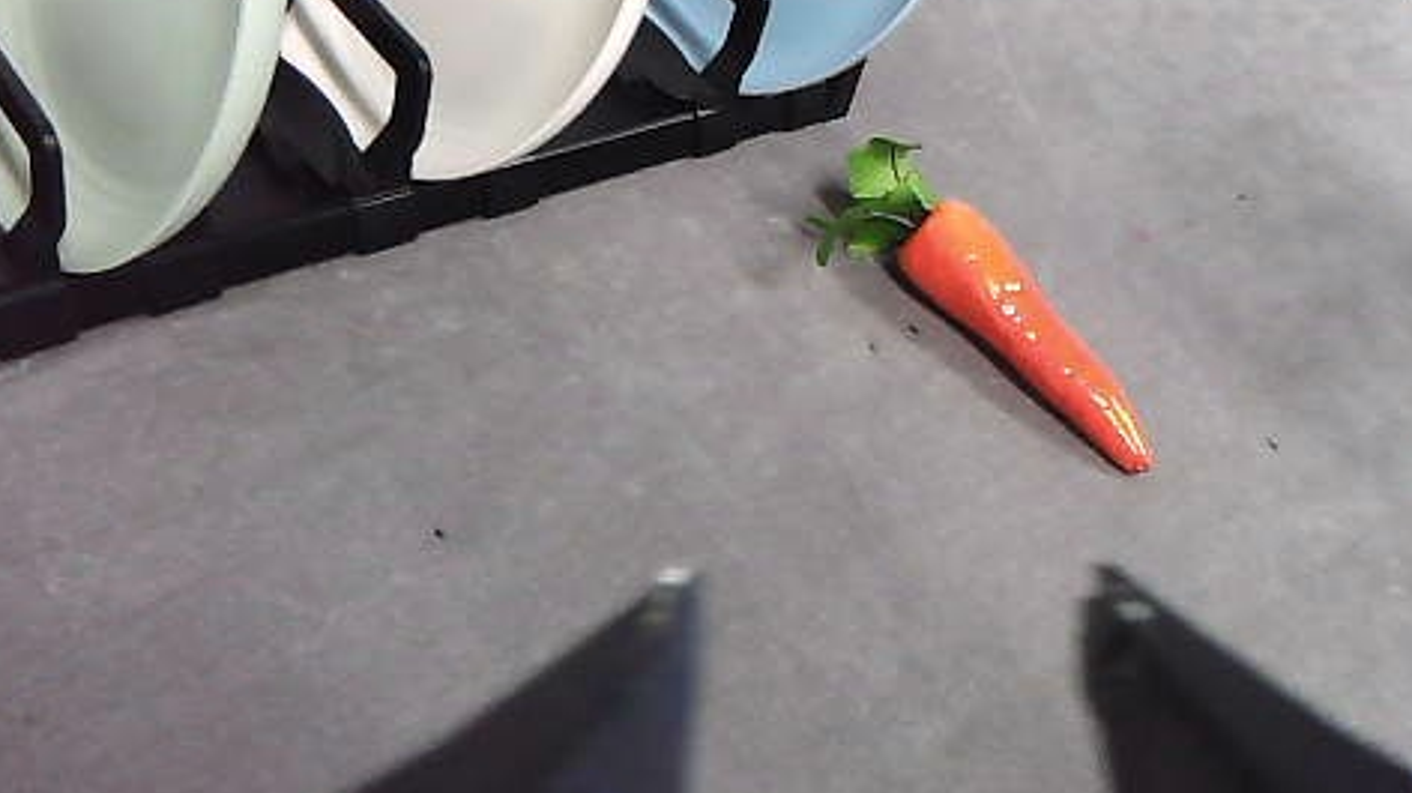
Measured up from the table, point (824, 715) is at 0 millimetres.
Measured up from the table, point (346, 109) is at 19 millimetres.
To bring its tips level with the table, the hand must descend 267 millimetres.
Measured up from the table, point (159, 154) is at 65 millimetres.
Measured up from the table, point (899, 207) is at 25 millimetres.
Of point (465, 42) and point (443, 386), point (465, 42) is higher.
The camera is 373 millimetres above the table.
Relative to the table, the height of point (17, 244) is 26 millimetres.
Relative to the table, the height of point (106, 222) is 43 millimetres.
